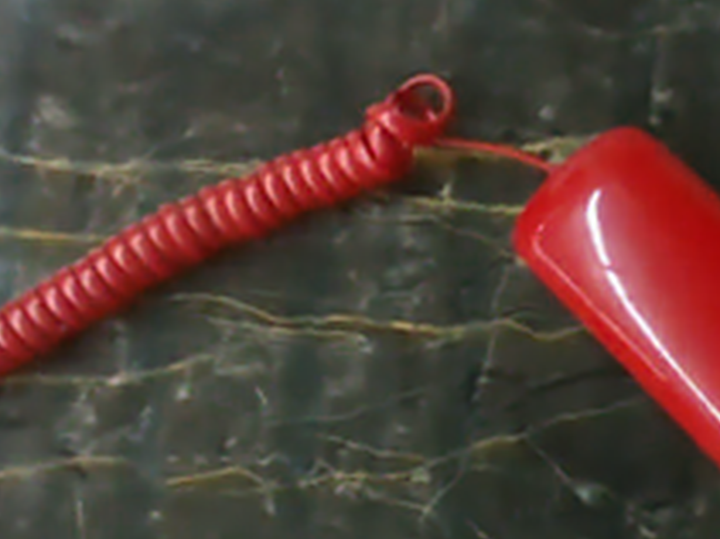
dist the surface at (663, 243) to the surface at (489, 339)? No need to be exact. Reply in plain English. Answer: The estimated distance from the surface at (489, 339) to the surface at (663, 243) is 0.06 metres.
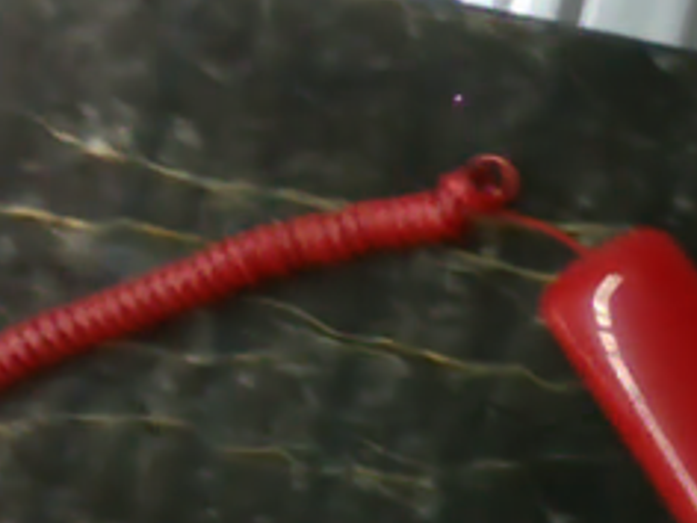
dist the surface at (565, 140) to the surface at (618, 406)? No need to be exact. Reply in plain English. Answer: The estimated distance from the surface at (618, 406) to the surface at (565, 140) is 0.09 metres.
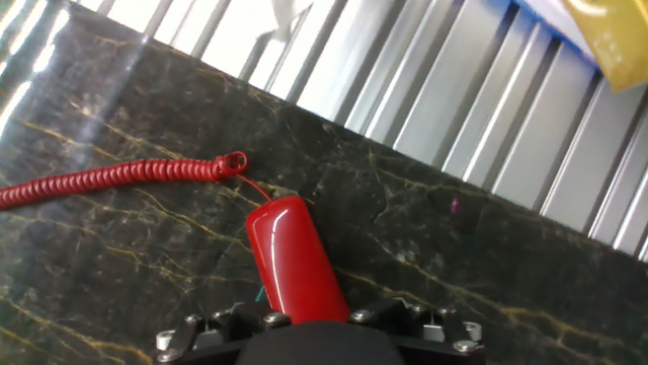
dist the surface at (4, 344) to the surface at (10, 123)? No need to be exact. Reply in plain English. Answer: The estimated distance from the surface at (10, 123) to the surface at (4, 344) is 0.16 metres.
